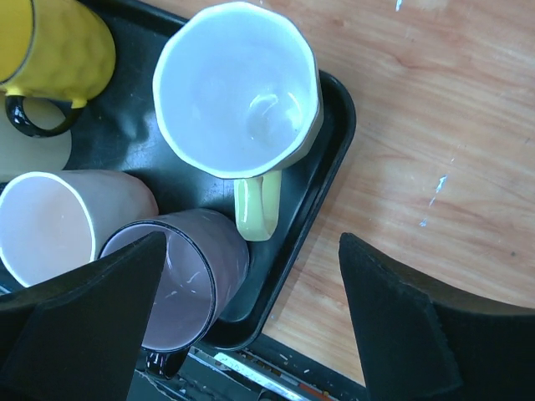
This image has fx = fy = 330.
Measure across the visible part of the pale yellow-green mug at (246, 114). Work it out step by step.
True size ~ 7.6 cm
Opposite edges: (188, 162), (314, 60)
Apparent size = sqrt((314 - 188)**2 + (162 - 60)**2) = 162 px
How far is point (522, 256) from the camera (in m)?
0.232
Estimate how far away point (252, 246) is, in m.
0.280
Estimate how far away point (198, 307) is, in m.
0.251
